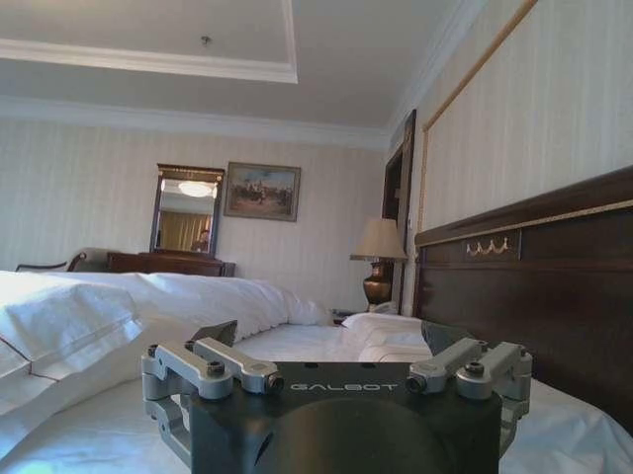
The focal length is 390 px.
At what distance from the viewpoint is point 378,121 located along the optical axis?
12.925 feet

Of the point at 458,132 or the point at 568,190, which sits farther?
the point at 458,132

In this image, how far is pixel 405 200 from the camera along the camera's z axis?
3.031m

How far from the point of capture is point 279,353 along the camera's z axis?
1.489 m

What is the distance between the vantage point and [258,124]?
4.165m

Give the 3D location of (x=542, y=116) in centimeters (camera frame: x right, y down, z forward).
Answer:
(74.2, -39.8, 122.5)

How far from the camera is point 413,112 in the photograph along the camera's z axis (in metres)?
3.027

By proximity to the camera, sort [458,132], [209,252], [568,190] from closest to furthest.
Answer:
1. [568,190]
2. [458,132]
3. [209,252]

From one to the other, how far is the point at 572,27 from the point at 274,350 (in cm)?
144.9

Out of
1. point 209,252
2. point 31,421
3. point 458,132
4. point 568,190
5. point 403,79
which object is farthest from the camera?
point 209,252

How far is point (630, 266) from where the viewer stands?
31.20 inches

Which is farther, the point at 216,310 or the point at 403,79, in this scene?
the point at 403,79

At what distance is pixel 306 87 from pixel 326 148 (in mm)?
915

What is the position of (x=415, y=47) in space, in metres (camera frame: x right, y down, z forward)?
(0.715, -1.311, 2.612)

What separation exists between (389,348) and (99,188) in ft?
12.957

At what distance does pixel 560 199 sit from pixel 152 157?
157.02 inches

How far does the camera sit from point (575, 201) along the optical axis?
0.977 m

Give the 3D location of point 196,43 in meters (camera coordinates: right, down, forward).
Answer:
(-0.891, -1.532, 2.992)

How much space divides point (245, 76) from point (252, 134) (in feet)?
3.162

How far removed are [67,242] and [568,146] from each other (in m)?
4.476

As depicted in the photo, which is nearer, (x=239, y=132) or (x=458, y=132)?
(x=458, y=132)

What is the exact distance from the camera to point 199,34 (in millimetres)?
2869

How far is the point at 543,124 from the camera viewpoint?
1.214 metres
